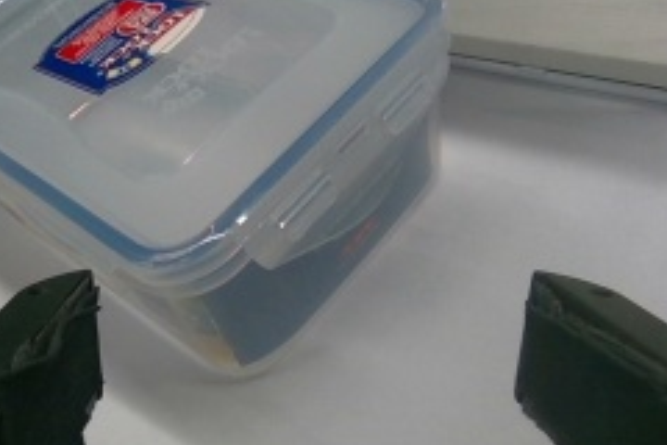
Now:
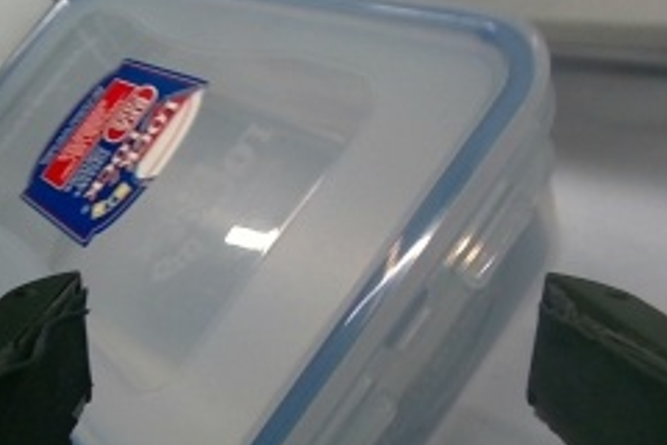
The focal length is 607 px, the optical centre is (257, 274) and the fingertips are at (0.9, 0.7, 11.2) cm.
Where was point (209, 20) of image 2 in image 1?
out of view
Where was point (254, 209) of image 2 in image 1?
[244, 74]
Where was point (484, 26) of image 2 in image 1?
out of view
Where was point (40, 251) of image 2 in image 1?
[51, 104]
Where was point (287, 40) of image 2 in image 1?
out of view
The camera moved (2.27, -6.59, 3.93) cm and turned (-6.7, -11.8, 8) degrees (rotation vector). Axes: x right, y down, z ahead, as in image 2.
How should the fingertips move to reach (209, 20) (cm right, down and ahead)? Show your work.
Match in image 1: out of view, so can't triangulate
Depth by eye ≈ 16.6 cm
Right of the camera = (x - centre x) * depth / focal length = (209 - 257) * 16.6 / 607 = -1.3 cm
Down from the camera = (y - centre y) * depth / focal length = (20 - 274) * 16.6 / 607 = -6.9 cm
Offset = (right, down, depth) - fingertips = (-1.3, -6.9, 16.6) - (0.9, 0.7, 11.2) = (-2.2, -7.6, 5.4) cm
Between the fingers? no
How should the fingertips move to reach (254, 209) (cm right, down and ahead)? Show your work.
Match in image 1: (244, 74)
Lens distortion: small
Corrected for the turn = (244, 74) rotated by (6.7, 11.8, -8) degrees = (338, -16)
Shift in y = -16 - 209 = -225 px
Pixels from centre = -16 - 274 = -290 px
Depth = (focal length * move down - pixels from centre * move ahead) / shift = (607 * (-6.59) - (-290) * 3.93) / (-225) = (-4000.13 - (-1139.7)) / (-225) = -2860.43 / (-225) = 12.7 cm
Right of the camera = (x - centre x) * depth / focal length = (254 - 257) * 12.7 / 607 = -0.1 cm
Down from the camera = (y - centre y) * depth / focal length = (209 - 274) * 12.7 / 607 = -1.4 cm
Offset = (right, down, depth) - fingertips = (-0.1, -1.4, 12.7) - (0.9, 0.7, 11.2) = (-1.0, -2.1, 1.5) cm
Between the fingers? no
